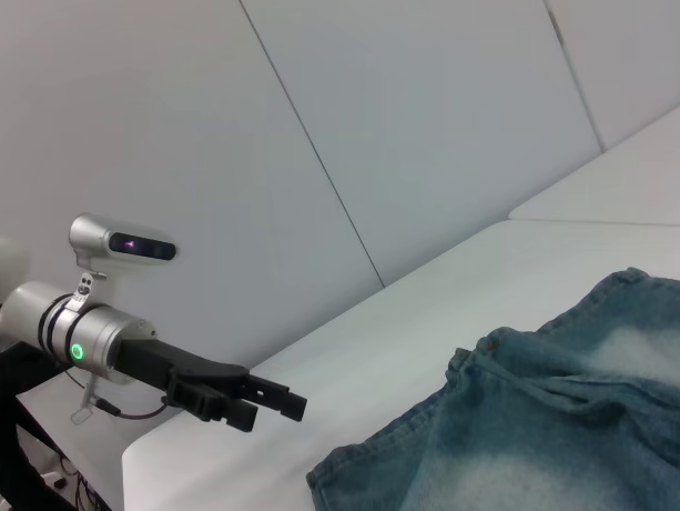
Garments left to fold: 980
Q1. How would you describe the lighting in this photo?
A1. Bright and even

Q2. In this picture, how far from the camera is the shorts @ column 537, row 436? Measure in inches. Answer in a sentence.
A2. The distance between the lens and the shorts @ column 537, row 436 is 17.5 in.

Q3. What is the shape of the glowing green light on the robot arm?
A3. A round ring

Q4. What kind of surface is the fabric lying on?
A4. A smooth white tabletop

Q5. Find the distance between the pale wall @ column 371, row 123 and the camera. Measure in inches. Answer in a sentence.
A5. Seen from the camera, the pale wall @ column 371, row 123 lies at a depth of 35.6 in.

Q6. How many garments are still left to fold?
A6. There are 980 garments left to fold.

